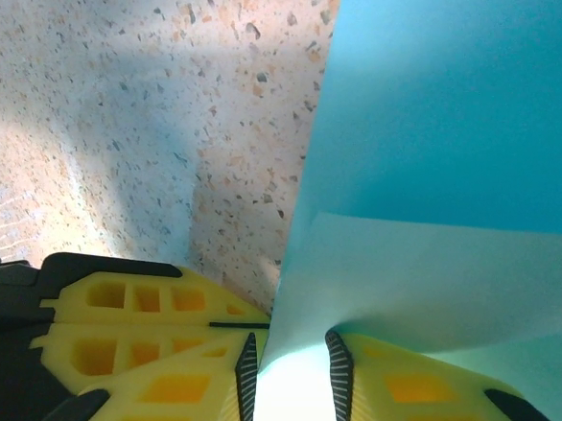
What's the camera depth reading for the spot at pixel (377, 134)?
0.076 meters
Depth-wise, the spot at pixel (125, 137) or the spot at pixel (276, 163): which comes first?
the spot at pixel (276, 163)
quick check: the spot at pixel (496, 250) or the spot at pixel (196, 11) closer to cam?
the spot at pixel (496, 250)
